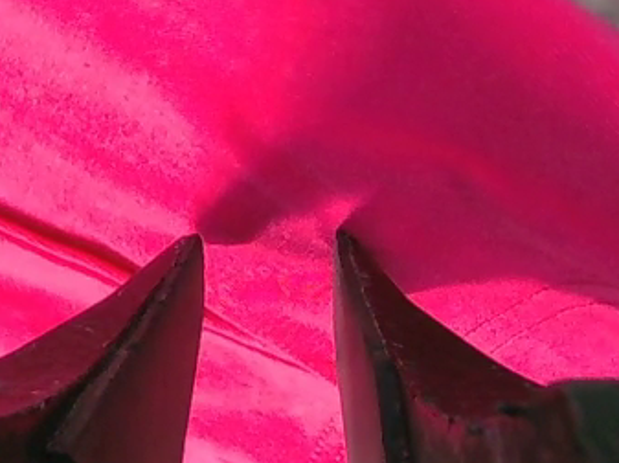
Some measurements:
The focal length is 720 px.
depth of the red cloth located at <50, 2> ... 5 in.
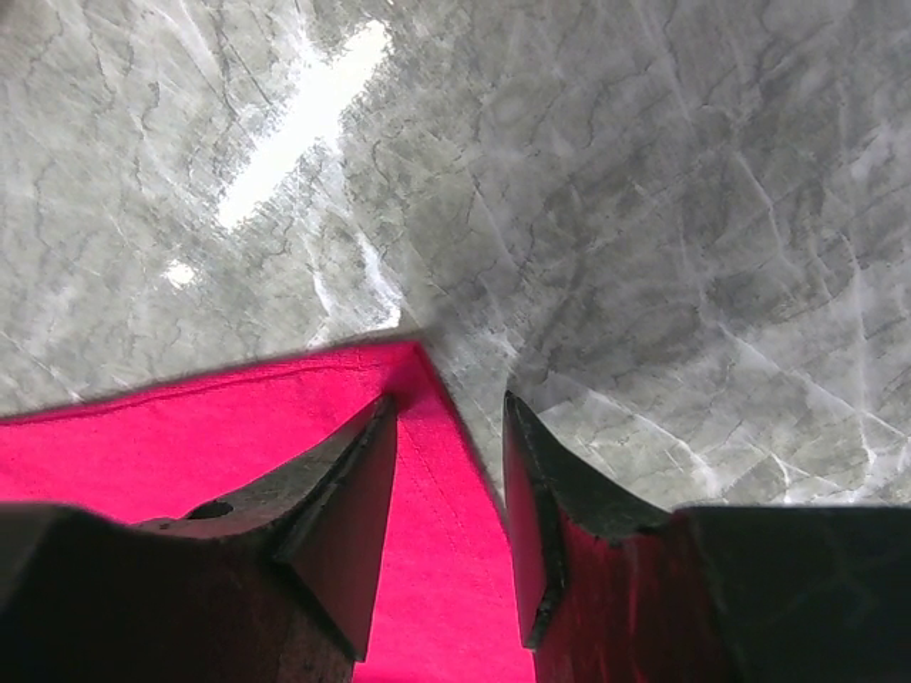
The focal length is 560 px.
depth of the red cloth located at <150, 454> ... 7 in.
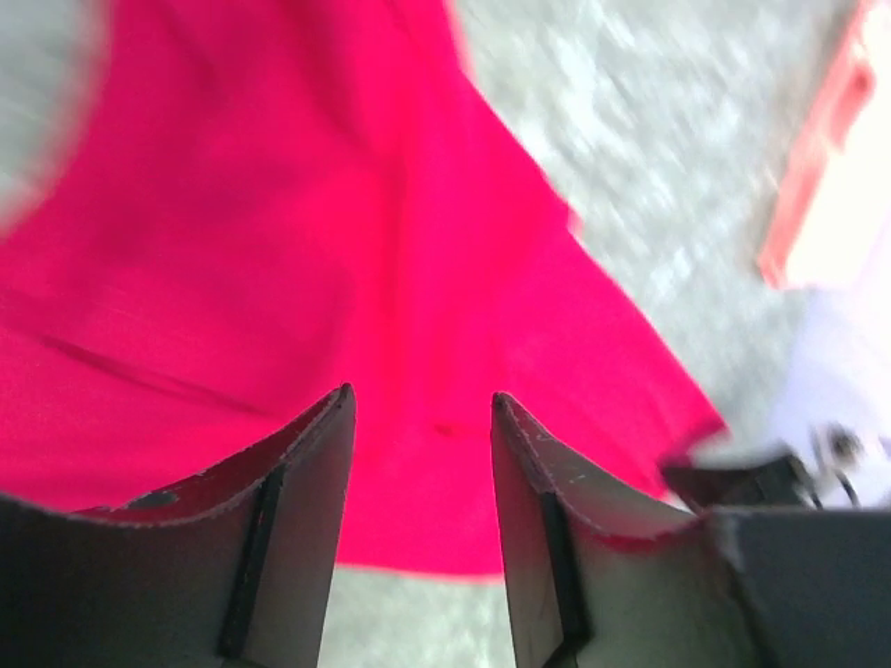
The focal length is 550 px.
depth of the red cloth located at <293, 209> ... 9 in.
